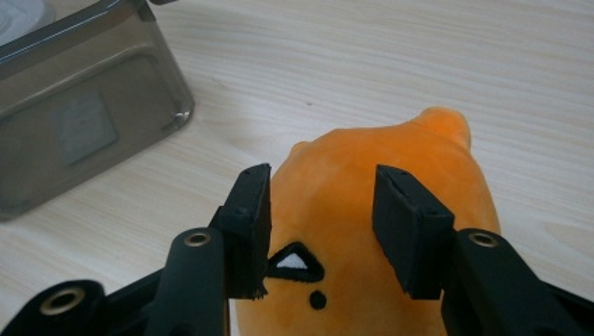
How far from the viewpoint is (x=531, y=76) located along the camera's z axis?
0.874ft

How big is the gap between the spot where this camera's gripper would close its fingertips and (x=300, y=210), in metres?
0.018

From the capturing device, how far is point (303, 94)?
0.910 ft

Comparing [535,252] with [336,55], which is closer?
[535,252]

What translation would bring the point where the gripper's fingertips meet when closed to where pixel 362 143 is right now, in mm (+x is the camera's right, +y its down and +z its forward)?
(21, -20, 27)

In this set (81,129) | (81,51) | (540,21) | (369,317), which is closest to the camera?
(369,317)

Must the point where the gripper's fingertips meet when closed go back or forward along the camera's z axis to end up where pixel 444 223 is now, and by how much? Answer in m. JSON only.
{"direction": "back", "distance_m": 0.041}

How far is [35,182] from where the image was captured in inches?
9.81

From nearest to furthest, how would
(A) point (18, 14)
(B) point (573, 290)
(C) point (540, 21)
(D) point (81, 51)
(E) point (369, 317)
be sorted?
(E) point (369, 317) < (D) point (81, 51) < (B) point (573, 290) < (C) point (540, 21) < (A) point (18, 14)

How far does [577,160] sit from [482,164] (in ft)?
0.231

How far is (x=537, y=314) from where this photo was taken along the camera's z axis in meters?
0.049

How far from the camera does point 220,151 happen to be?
260 millimetres

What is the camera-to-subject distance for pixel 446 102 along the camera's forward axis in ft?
0.861

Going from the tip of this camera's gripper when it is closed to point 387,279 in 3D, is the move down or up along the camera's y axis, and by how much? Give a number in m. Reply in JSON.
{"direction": "down", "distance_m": 0.025}

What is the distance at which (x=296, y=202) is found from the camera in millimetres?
127

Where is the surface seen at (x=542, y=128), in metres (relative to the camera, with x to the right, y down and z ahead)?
(0.201, -0.033, 0.245)

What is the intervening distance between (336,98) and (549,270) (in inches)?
7.88

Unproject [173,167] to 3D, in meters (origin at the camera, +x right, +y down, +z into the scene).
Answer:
(-0.104, -0.001, 0.257)

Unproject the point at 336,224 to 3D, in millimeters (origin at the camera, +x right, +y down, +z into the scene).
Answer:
(15, 20, 108)

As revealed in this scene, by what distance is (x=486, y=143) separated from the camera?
0.799 ft

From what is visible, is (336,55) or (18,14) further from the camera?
(18,14)

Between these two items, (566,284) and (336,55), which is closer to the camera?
(566,284)

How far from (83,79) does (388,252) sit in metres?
0.204

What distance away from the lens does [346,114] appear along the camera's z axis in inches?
10.45

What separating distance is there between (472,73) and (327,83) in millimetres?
131

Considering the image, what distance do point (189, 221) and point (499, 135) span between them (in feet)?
0.846

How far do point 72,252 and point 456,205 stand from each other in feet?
0.878
